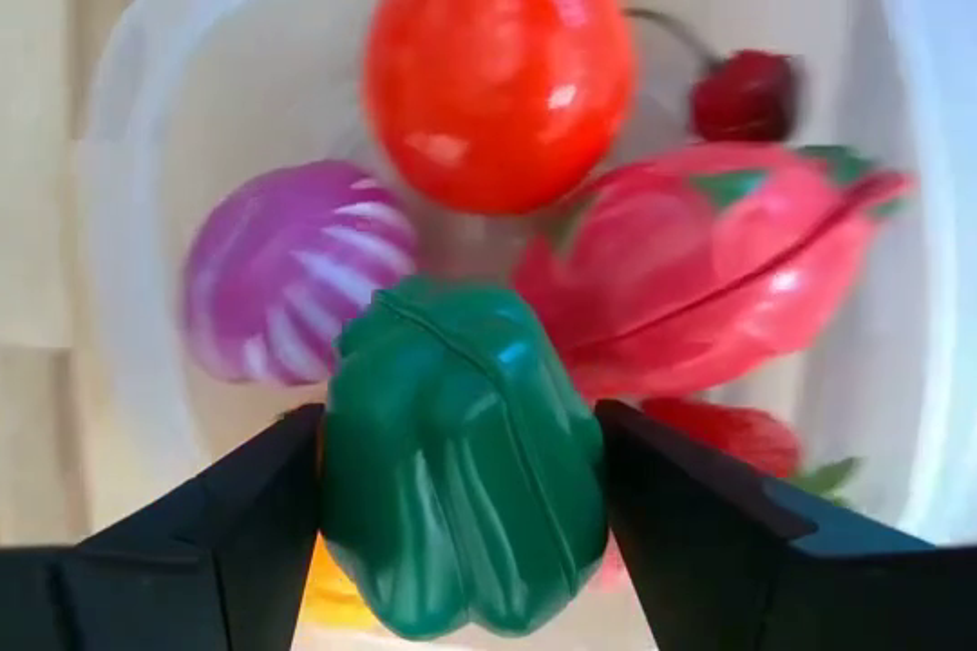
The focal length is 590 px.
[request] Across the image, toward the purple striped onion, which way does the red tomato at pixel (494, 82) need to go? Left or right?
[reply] left
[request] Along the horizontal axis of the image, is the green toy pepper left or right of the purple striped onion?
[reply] right
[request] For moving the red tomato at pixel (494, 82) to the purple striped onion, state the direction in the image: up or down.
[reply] down
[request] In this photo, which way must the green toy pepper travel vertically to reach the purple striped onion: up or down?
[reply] up
